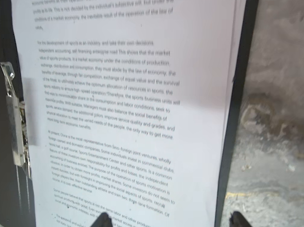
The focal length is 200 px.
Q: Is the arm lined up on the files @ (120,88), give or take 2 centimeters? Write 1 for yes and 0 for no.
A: 0
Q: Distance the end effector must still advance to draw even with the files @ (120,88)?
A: Around 9.2 centimeters to go.
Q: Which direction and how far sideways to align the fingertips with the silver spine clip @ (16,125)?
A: 17.3 centimeters left.
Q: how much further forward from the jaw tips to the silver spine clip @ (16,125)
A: 13.9 centimeters or so.
